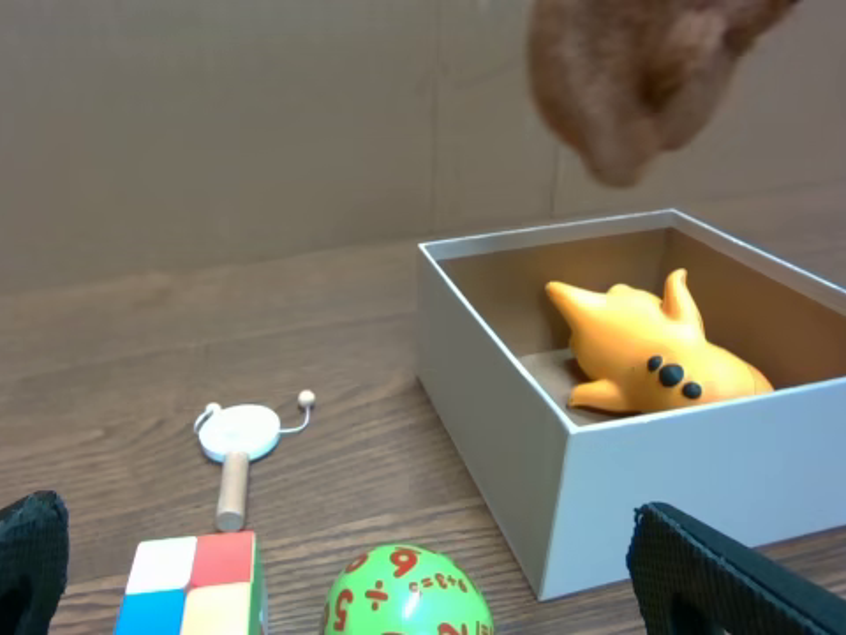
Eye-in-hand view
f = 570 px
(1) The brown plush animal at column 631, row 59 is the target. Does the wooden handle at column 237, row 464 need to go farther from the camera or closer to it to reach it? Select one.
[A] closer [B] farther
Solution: A
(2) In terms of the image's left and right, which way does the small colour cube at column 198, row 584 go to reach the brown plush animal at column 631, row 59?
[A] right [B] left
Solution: A
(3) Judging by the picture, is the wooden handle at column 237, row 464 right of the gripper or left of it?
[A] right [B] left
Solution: B
